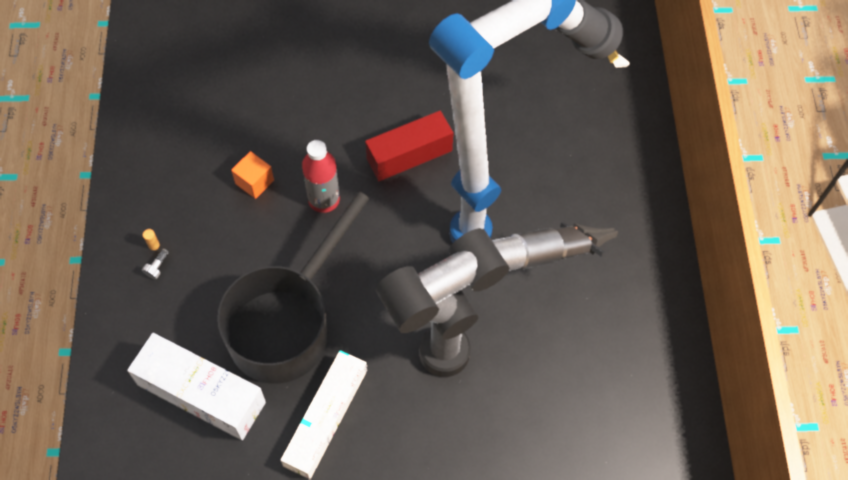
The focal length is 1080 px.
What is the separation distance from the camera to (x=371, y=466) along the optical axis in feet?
5.581

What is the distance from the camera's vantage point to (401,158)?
6.224 feet

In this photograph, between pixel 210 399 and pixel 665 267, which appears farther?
pixel 665 267

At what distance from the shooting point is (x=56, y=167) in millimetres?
2952

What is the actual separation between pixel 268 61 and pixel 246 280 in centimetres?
49.6

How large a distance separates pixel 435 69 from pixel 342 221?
43.1cm

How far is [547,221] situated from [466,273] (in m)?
0.413

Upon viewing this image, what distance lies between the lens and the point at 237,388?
5.507ft

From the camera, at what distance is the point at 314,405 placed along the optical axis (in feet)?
5.589

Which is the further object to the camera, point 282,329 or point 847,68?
point 847,68

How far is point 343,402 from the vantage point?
5.599 feet

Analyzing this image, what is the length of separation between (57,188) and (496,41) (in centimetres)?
189.9

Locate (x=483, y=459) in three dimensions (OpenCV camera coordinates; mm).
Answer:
(94, 348, 1709)

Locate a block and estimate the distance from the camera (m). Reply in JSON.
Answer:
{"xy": [253, 175], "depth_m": 1.876}

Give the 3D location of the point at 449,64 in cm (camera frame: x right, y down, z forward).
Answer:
(3.1, -21.7, 133.1)

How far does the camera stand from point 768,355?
60.50 inches

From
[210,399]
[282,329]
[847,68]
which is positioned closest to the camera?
[210,399]

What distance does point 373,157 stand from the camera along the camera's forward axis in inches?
74.34

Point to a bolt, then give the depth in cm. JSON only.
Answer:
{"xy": [155, 265], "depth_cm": 182.9}
